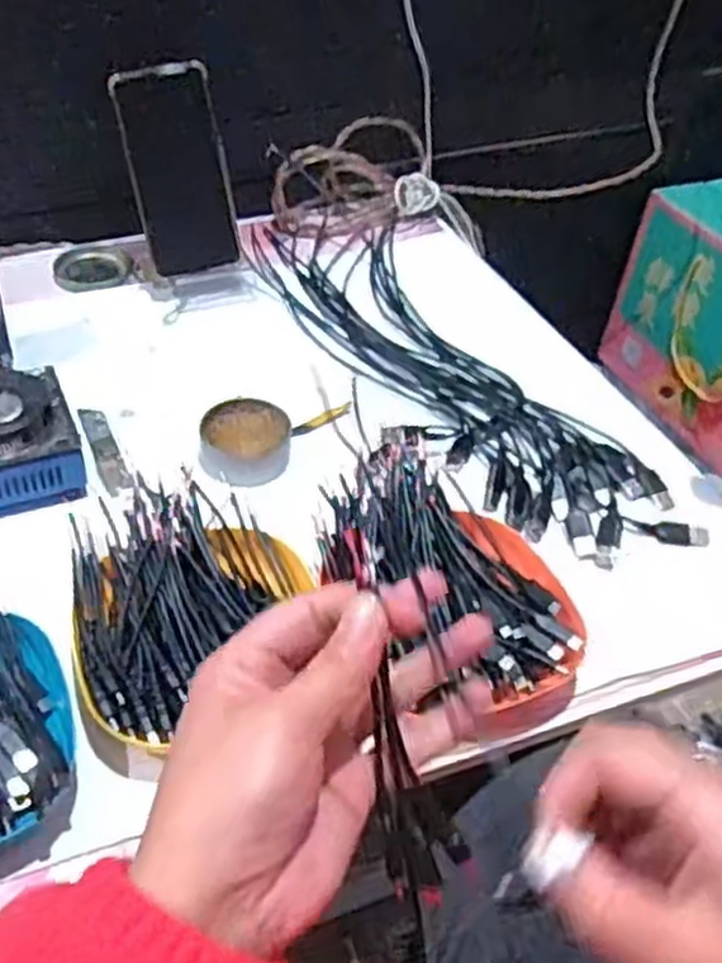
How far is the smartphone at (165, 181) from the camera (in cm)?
77.9
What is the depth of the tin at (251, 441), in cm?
65.3
